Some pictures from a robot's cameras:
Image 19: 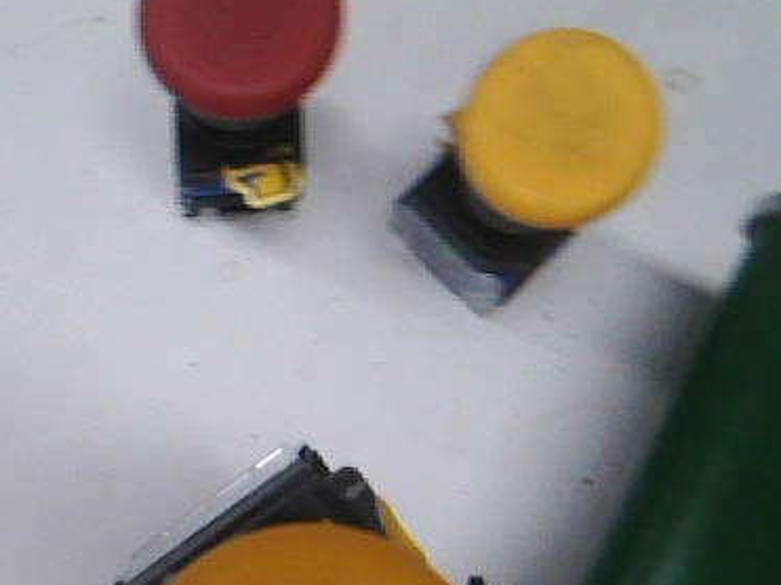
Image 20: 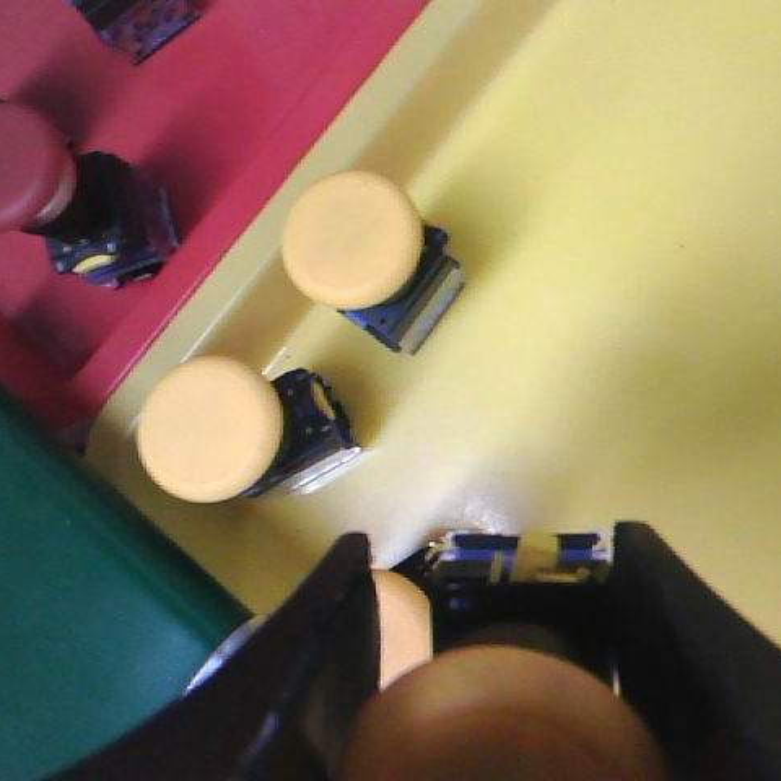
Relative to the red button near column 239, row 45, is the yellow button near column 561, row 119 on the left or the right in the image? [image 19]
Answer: right
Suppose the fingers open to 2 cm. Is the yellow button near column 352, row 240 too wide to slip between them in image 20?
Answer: yes
